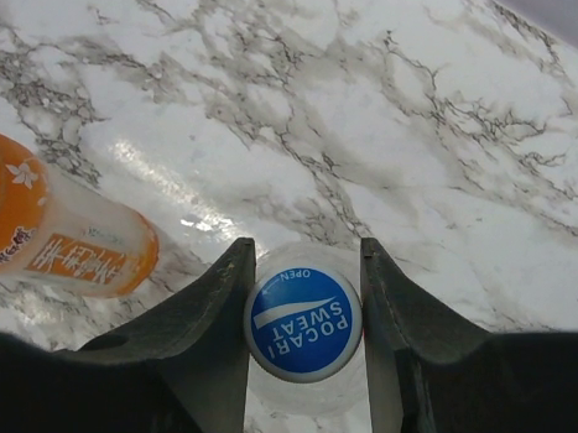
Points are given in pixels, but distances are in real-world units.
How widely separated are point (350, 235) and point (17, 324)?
24.9cm

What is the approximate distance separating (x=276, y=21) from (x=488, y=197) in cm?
22.5

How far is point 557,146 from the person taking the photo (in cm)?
35.3

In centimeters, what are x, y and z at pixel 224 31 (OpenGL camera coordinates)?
(-5.4, 15.7, -40.7)

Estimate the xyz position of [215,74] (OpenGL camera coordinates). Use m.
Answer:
(-0.059, 0.117, -0.398)

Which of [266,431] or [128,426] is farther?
[266,431]

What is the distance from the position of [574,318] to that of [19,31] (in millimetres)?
502

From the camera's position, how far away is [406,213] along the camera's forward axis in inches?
13.96

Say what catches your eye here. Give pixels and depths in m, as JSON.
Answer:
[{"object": "blue bottle cap", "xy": [302, 323], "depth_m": 0.119}]

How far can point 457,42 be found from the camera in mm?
381

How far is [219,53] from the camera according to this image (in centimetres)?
40.3

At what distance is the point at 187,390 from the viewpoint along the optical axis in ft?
0.25

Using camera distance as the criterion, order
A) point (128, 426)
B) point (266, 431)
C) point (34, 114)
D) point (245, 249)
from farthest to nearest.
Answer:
point (34, 114), point (266, 431), point (245, 249), point (128, 426)

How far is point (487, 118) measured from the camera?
364 millimetres

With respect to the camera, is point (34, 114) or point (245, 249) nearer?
point (245, 249)

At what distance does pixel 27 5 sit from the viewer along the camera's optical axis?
17.13 inches

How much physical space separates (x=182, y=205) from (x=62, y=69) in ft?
0.54

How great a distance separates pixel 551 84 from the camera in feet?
1.20
